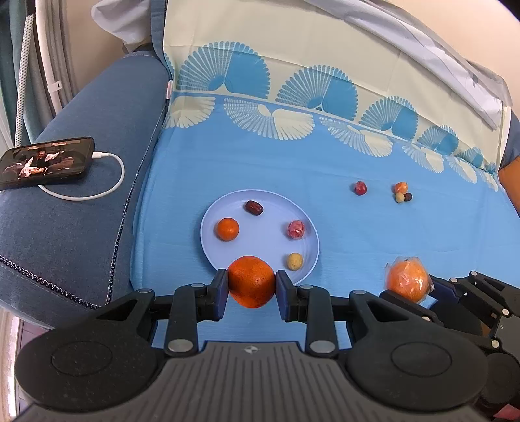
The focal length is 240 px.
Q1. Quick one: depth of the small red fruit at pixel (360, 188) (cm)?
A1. It's 51.5 centimeters away.

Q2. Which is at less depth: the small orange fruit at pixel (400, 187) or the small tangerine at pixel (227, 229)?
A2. The nearer one is the small tangerine.

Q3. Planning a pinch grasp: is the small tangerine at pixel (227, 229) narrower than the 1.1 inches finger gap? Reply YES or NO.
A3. NO

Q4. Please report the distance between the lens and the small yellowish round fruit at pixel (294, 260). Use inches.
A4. Around 14.6 inches.

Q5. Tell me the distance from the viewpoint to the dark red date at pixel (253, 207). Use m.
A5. The camera is 0.427 meters from the dark red date at pixel (253, 207).

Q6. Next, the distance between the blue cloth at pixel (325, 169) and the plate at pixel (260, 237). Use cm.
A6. Best guess: 26.8 centimeters.

